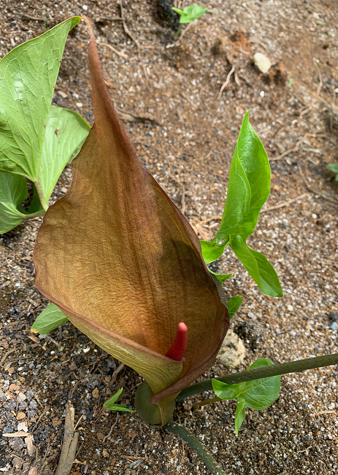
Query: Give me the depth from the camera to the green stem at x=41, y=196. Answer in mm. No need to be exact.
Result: 311 mm
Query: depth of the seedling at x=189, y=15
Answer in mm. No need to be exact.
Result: 425 mm
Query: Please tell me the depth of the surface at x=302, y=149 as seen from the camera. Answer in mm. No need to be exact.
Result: 458 mm
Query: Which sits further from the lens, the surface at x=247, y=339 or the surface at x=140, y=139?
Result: the surface at x=140, y=139
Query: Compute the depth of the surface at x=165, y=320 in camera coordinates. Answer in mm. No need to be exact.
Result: 252 mm
